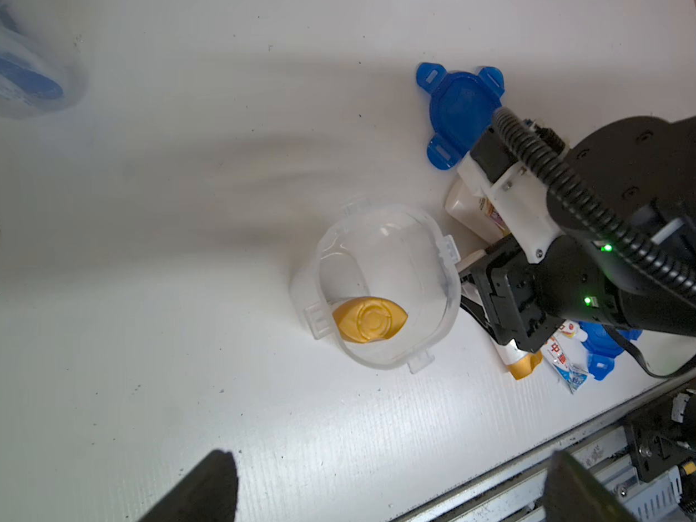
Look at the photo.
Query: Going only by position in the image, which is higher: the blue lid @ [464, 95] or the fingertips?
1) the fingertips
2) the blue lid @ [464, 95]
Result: 2) the blue lid @ [464, 95]
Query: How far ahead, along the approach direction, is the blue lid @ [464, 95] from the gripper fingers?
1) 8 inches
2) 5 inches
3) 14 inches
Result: 3) 14 inches
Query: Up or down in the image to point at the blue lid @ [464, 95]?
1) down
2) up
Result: 2) up
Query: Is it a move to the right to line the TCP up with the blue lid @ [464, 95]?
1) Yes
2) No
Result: 1) Yes
